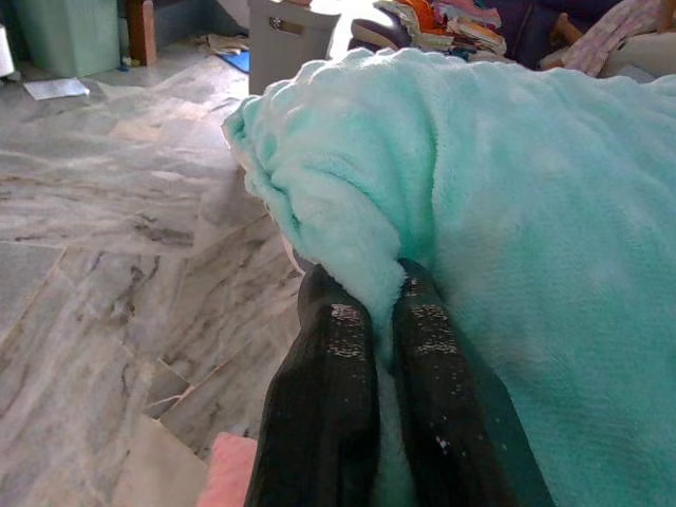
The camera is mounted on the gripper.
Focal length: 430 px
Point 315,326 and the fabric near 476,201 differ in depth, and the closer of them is point 315,326.
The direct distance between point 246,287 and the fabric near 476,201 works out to 45 in.
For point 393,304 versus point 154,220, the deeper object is point 154,220.
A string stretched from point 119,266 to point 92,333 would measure 9 in.
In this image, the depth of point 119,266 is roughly 45 in.
